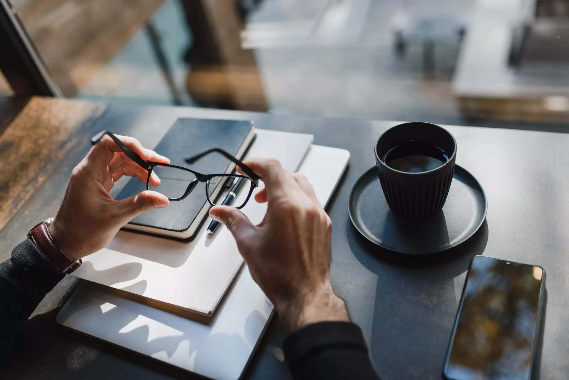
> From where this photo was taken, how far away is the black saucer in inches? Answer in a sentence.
The z-distance from the camera to the black saucer is 22.2 inches.
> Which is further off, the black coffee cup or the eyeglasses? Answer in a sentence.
Depth comparison of the black coffee cup and the eyeglasses: the farther is the eyeglasses.
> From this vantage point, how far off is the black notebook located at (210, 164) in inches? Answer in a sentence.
From where the picture was taken, the black notebook located at (210, 164) is about 26.0 inches away.
